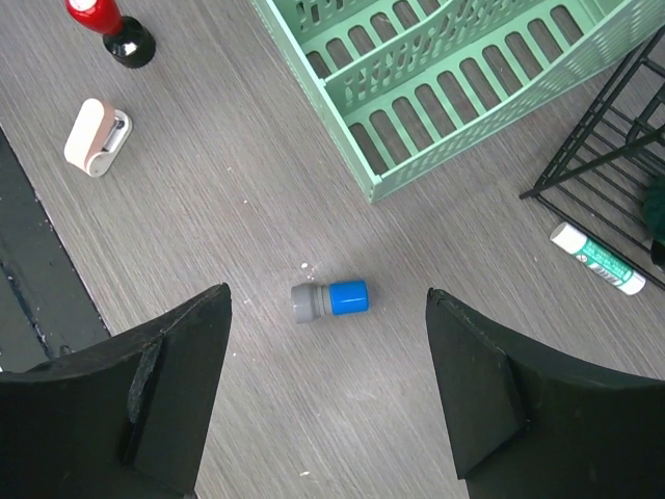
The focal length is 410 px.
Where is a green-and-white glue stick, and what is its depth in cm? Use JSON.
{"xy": [610, 267], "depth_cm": 33.6}
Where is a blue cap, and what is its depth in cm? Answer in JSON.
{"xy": [349, 298], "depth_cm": 33.9}
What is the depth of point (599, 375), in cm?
7.0
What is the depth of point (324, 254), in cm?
36.9
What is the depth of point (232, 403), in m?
0.368
